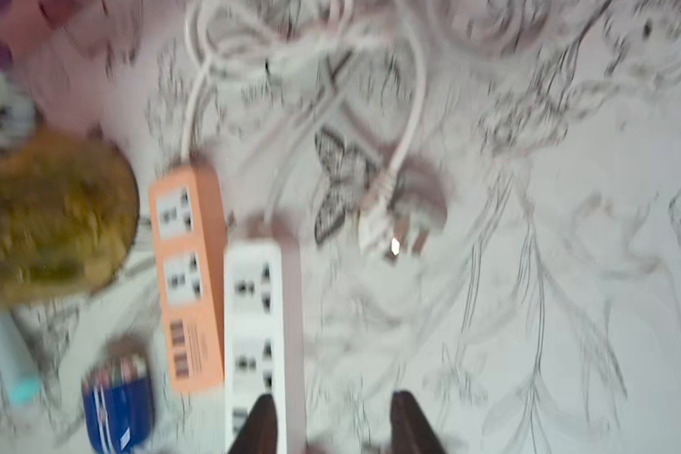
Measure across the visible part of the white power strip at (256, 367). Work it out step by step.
Actual span ≈ 5.6 cm
Opposite edges: (224, 368), (302, 366)
Apparent span = √((302 - 224)² + (368 - 366)²) = 78 px
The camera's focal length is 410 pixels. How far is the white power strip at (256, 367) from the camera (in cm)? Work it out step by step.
Depth = focal length × actual span / apparent span = 410 × 5.6 / 78 = 29.4 cm
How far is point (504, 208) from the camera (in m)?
0.27
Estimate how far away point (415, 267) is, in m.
0.29
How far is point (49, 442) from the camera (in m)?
0.39
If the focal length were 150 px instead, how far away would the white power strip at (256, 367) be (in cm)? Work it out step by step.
Depth = focal length × actual span / apparent span = 150 × 5.6 / 78 = 10.8 cm
